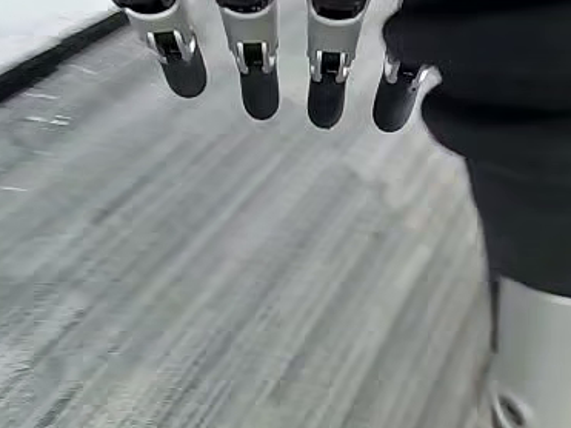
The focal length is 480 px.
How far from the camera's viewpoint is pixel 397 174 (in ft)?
3.11

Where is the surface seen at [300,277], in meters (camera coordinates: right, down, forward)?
(0.024, 0.101, 0.758)

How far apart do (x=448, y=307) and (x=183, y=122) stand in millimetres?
580

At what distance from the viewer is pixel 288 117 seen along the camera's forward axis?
0.86 m

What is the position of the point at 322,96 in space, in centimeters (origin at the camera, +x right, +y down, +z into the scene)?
(1.3, -4.2, 17.2)

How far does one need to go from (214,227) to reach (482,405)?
23.01 inches

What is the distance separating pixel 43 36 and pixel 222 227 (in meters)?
0.35

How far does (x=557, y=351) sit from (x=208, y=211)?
2.205ft

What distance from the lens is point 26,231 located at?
58.5 cm

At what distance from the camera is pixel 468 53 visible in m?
0.06

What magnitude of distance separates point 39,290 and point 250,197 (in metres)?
0.33

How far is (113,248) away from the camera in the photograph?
629 millimetres

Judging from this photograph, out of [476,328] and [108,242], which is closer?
[108,242]

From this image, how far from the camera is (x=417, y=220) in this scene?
0.93 metres

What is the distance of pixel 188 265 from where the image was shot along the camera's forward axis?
674 millimetres

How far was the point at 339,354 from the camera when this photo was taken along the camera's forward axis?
74.4 cm

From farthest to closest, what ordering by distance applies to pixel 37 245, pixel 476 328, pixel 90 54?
pixel 476 328
pixel 90 54
pixel 37 245

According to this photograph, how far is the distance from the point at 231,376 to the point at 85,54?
0.50 meters

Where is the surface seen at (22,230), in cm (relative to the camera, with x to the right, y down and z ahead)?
(-31.6, 2.0, 58.4)

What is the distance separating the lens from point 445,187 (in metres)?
1.01

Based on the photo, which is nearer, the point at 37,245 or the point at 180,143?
the point at 37,245

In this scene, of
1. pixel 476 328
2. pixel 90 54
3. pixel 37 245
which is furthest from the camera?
pixel 476 328

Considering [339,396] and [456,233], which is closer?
[339,396]
